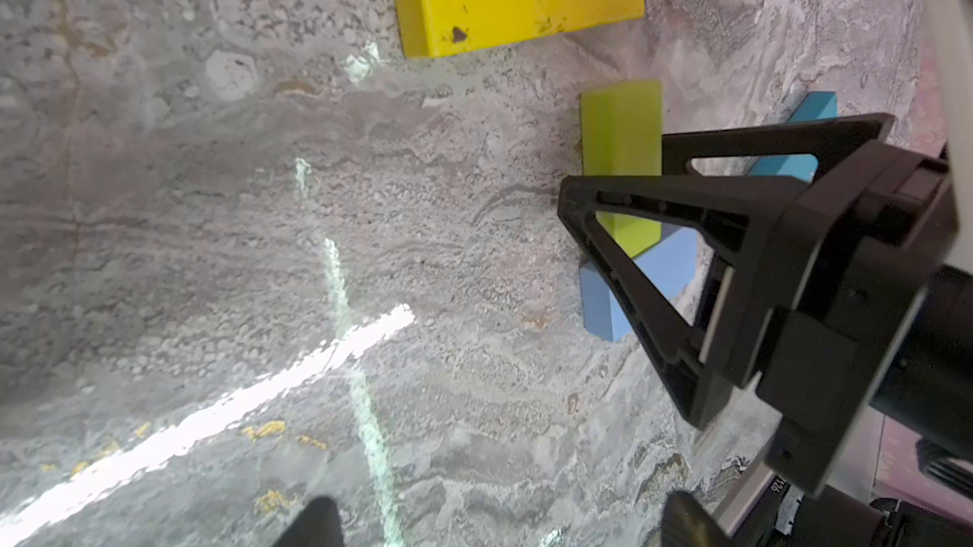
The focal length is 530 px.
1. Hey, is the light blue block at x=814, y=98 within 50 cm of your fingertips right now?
yes
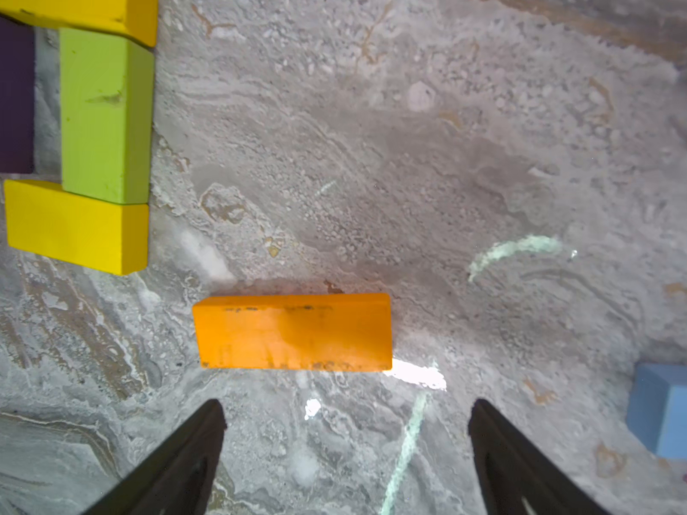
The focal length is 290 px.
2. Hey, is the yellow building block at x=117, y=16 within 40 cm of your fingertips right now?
yes
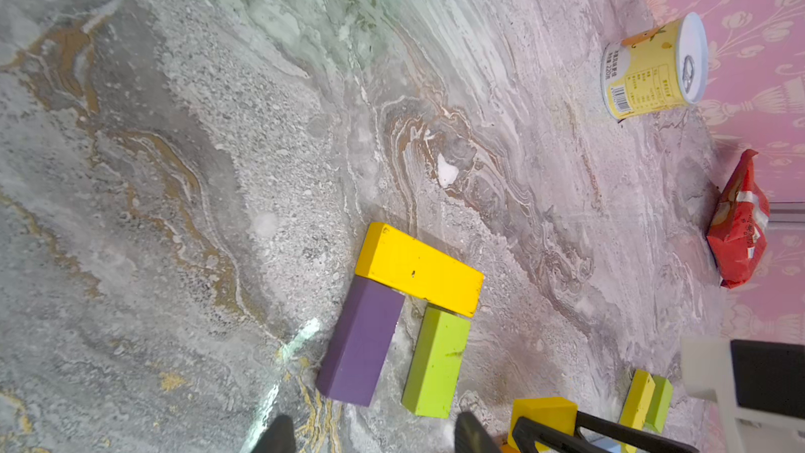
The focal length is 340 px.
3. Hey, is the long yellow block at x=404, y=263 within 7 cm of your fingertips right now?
no
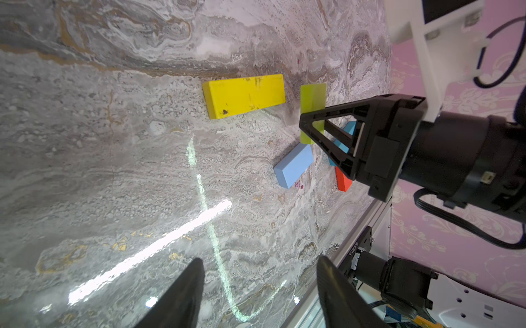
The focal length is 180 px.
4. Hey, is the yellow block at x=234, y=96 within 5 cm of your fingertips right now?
no
